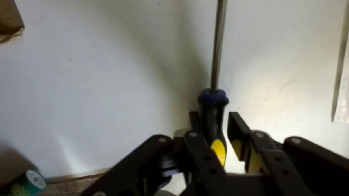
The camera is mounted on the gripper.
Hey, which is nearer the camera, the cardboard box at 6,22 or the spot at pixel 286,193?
spot at pixel 286,193
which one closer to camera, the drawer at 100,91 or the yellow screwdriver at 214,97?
yellow screwdriver
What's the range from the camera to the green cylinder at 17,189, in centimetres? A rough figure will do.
19
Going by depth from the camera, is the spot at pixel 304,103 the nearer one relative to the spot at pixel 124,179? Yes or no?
No
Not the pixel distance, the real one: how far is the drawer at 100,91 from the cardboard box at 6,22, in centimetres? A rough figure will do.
9
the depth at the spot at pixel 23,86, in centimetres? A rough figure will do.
18
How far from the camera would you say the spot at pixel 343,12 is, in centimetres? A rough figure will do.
16
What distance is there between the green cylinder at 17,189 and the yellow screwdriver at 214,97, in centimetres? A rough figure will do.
20
